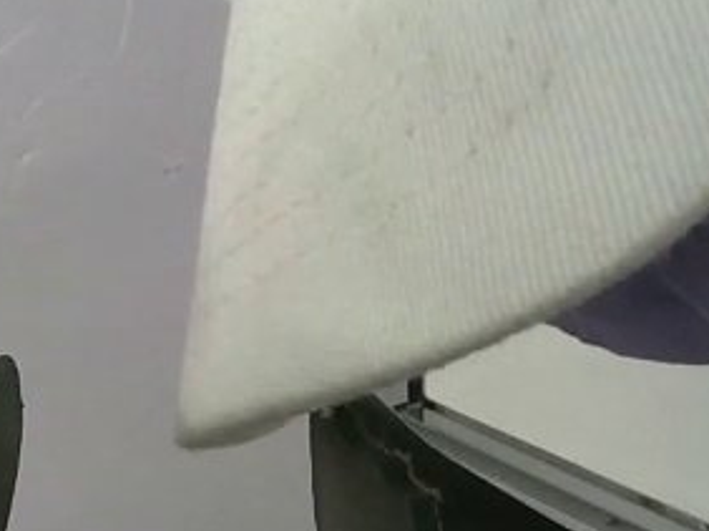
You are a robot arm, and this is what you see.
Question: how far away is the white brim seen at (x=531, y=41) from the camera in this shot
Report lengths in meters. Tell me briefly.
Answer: The white brim seen at (x=531, y=41) sits 0.088 m from the camera.

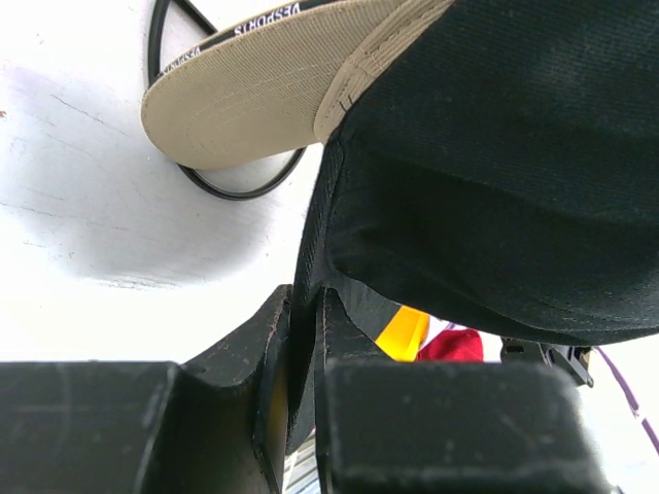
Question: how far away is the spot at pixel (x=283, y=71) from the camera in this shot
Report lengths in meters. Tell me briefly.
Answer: The spot at pixel (x=283, y=71) sits 0.113 m from the camera.

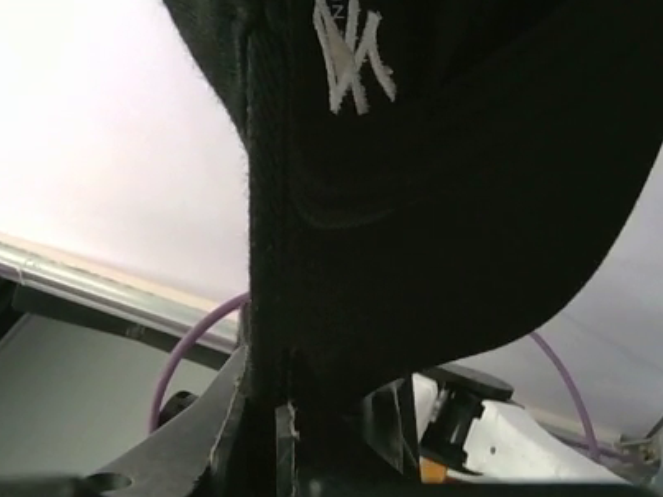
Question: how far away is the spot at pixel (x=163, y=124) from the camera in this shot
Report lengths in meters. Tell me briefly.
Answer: The spot at pixel (x=163, y=124) sits 0.714 m from the camera.

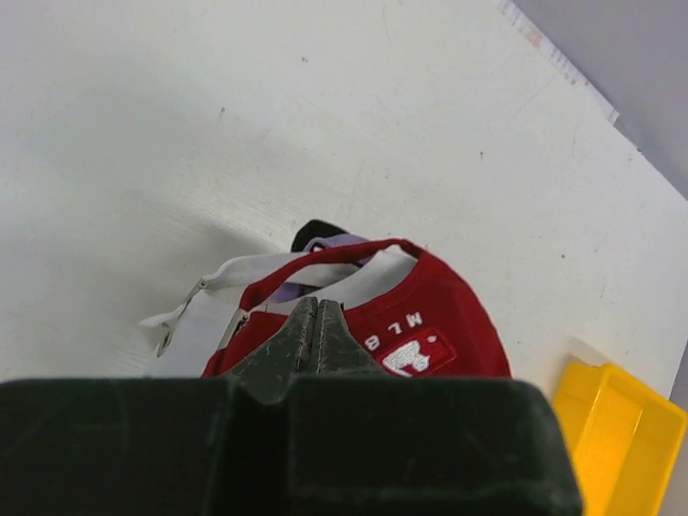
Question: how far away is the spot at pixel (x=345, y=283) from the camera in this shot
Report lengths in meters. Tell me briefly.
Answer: The spot at pixel (x=345, y=283) sits 0.204 m from the camera.

